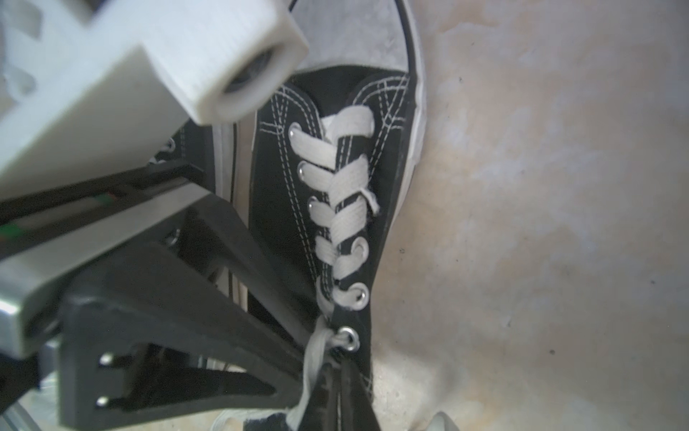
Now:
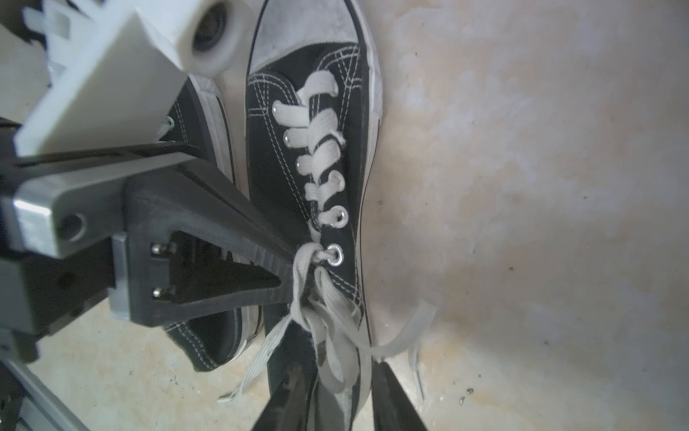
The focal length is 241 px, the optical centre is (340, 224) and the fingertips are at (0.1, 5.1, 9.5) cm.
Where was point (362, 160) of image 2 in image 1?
[390, 215]
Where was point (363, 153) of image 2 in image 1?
[392, 207]
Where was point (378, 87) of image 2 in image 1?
[421, 129]
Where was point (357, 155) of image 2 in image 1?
[389, 210]
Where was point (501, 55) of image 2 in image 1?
[565, 94]
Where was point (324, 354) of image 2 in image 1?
out of view
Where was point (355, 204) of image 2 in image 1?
[374, 266]
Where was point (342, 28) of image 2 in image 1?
[392, 51]
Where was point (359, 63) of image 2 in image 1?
[405, 98]
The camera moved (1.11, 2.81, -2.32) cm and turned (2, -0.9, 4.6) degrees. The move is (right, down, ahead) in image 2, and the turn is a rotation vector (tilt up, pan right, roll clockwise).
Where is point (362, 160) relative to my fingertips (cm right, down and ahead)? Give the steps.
Same point in image 1: (390, 215)
Lens distortion: small
With the camera's turn undone = (390, 215) rotated by (-2, 0.9, -4.6) degrees = (393, 219)
Parallax in y = 219 − 160 = 59 px
Pixels from centre = 219 − 224 = -5 px
Depth = (focal length × move down − pixels from centre × move ahead) / parallax = (241 × 2.81 − (-5) × (-2.32)) / 59 = (677.21 − 11.6) / 59 = 665.61 / 59 = 11.3 cm
Right of the camera ≈ 1.1 cm
Down from the camera ≈ -2.8 cm
Offset = (right, down, depth) − fingertips = (1.1, -2.8, 11.3) − (0.1, 5.1, 9.5) = (1.0, -7.9, 1.8) cm
If I closed now, would that point be between the fingertips? no
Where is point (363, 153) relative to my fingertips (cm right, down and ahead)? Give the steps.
Same point in image 1: (392, 207)
Lens distortion: small
With the camera's turn undone = (392, 207) rotated by (-2, 0.9, -4.6) degrees = (395, 211)
Parallax in y = 211 − 153 = 58 px
Pixels from centre = 211 − 224 = -13 px
Depth = (focal length × move down − pixels from centre × move ahead) / parallax = (241 × 2.81 − (-13) × (-2.32)) / 58 = (677.21 − 30.16) / 58 = 647.05 / 58 = 11.2 cm
Right of the camera ≈ 1.1 cm
Down from the camera ≈ -3.1 cm
Offset = (right, down, depth) − fingertips = (1.1, -3.1, 11.2) − (0.1, 5.1, 9.5) = (1.0, -8.2, 1.7) cm
If I closed now, would that point be between the fingertips? no
